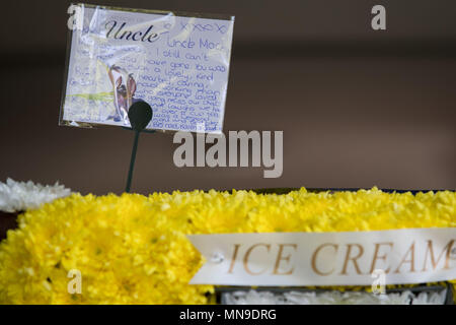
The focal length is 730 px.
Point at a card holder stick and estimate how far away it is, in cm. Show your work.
Pixel: (137, 126)
Endpoints: (127, 192), (142, 101)
Size in the image = √((142 − 127)² + (192 − 101)²) = 92 px
True size ≈ 6.6 cm
Depth = focal length × true size / size in the image = 730 × 6.6 / 92 = 52.4 cm
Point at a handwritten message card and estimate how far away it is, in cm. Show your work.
Pixel: (146, 67)
Endpoints: (69, 63), (227, 71)
Size in the image = √((227 − 69)² + (71 − 63)²) = 158 px
True size ≈ 12.6 cm
Depth = focal length × true size / size in the image = 730 × 12.6 / 158 = 58.2 cm
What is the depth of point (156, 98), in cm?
56.6
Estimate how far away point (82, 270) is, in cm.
38.4
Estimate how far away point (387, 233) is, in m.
0.385
